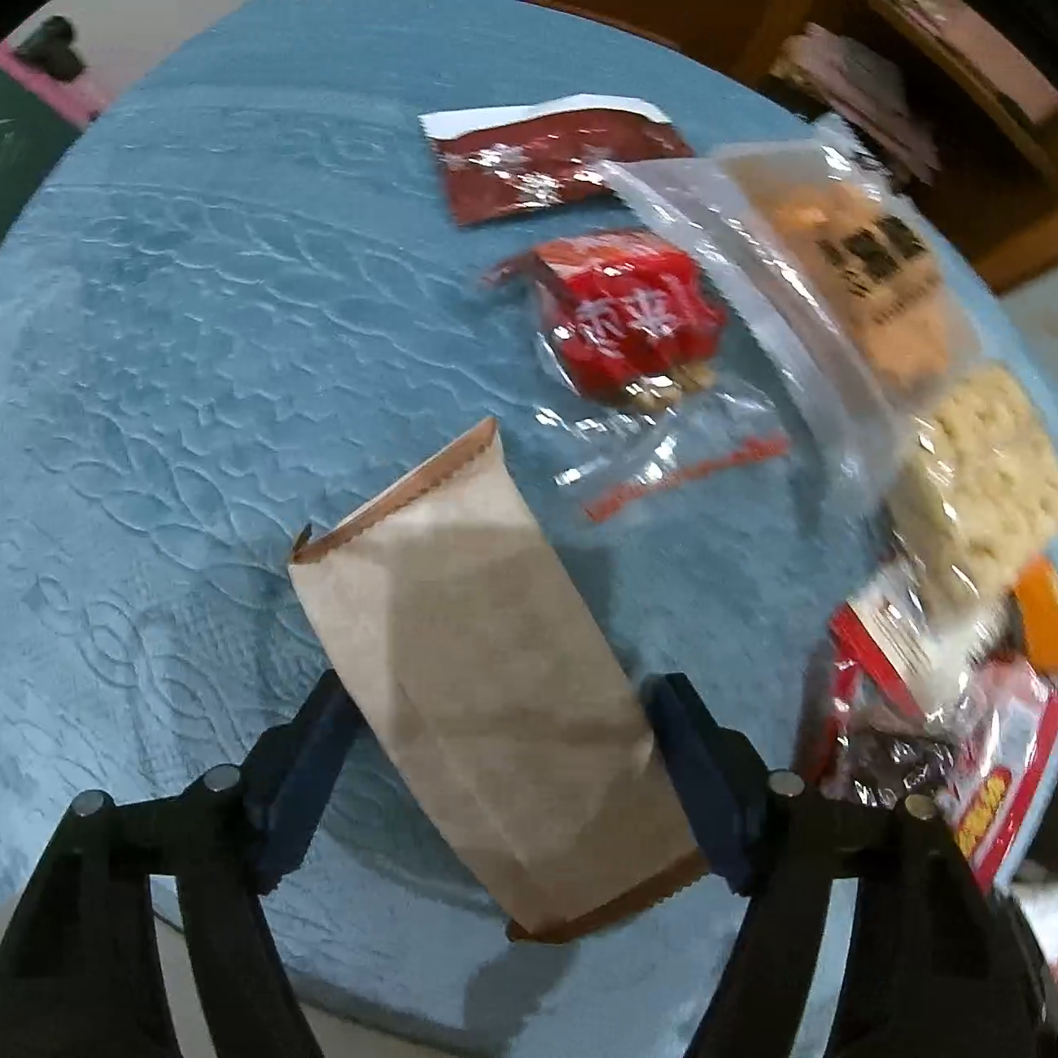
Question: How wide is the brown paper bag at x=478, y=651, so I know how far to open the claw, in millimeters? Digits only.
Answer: 50

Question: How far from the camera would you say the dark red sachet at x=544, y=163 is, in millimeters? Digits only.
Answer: 115

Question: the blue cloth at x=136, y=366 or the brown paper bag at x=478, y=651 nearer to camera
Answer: brown paper bag

